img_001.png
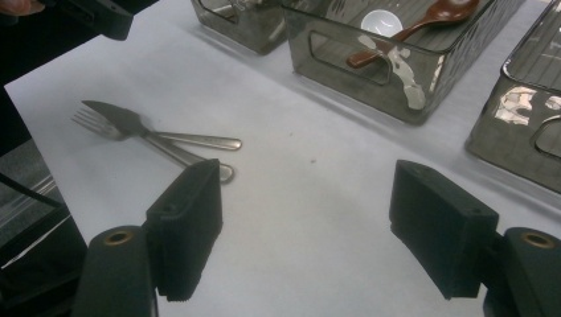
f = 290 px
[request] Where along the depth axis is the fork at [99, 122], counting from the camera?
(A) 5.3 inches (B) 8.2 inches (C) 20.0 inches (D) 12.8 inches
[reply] (D) 12.8 inches
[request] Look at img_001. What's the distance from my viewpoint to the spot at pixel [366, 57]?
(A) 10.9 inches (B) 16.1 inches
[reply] (A) 10.9 inches
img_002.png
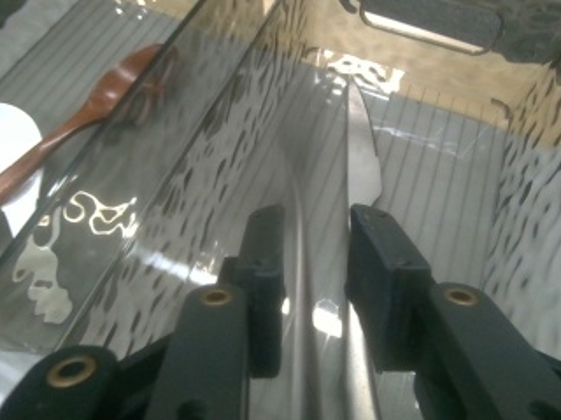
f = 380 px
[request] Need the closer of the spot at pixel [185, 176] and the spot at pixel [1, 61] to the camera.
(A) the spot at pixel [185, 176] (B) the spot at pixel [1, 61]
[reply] (A) the spot at pixel [185, 176]
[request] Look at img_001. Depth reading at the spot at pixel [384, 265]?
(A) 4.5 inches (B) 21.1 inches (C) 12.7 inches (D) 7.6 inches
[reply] (D) 7.6 inches
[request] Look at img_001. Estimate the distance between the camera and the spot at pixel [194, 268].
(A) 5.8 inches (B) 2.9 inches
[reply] (B) 2.9 inches
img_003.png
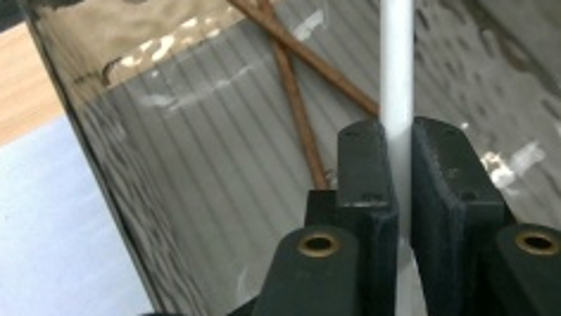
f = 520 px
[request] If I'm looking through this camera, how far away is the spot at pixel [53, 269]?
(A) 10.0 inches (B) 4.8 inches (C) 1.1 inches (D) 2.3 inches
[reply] (A) 10.0 inches
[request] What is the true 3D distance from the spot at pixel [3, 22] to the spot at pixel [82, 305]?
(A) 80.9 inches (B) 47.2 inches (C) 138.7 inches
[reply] (B) 47.2 inches
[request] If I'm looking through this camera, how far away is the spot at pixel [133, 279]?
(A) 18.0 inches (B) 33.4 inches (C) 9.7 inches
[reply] (C) 9.7 inches
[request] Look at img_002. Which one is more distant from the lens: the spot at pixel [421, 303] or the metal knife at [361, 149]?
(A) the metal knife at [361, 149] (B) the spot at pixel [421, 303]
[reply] (A) the metal knife at [361, 149]
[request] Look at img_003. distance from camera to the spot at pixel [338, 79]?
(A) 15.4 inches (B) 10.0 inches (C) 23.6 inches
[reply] (B) 10.0 inches
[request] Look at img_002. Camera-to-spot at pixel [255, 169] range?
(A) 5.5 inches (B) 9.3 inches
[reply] (B) 9.3 inches
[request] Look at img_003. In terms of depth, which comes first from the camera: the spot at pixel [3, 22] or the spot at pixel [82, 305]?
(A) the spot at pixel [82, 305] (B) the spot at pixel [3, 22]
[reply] (A) the spot at pixel [82, 305]
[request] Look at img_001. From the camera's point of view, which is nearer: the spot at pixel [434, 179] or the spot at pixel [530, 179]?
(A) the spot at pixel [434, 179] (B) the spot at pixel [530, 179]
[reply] (A) the spot at pixel [434, 179]
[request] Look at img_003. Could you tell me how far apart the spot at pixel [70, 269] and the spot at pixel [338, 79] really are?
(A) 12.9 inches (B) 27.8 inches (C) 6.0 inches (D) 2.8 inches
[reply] (C) 6.0 inches
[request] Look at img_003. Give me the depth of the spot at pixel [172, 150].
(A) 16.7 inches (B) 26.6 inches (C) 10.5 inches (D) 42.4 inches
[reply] (C) 10.5 inches
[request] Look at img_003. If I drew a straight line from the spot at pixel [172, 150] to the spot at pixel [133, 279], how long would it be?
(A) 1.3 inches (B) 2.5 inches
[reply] (B) 2.5 inches
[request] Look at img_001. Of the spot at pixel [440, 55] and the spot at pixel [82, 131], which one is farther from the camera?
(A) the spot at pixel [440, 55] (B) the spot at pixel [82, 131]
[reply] (B) the spot at pixel [82, 131]
